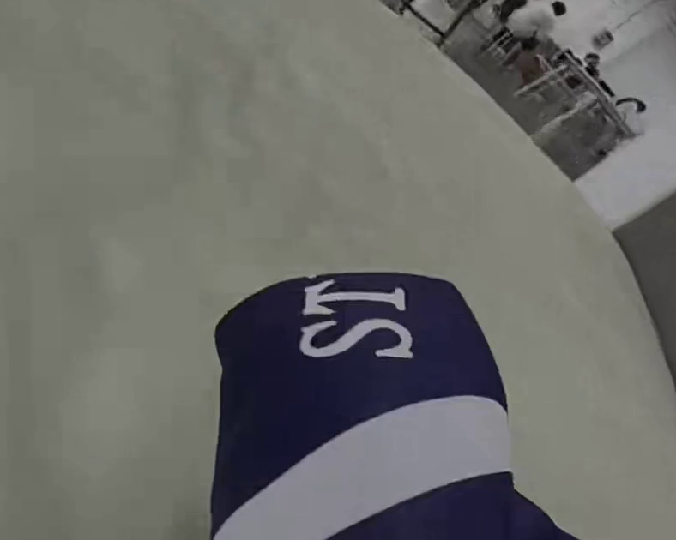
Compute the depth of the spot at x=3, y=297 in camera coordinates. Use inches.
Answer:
6.0
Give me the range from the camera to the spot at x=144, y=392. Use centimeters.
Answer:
16.5
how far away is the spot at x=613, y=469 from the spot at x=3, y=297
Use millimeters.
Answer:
467
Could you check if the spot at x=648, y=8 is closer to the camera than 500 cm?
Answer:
no
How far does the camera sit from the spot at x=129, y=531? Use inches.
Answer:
5.1
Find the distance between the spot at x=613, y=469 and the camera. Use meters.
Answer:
0.372
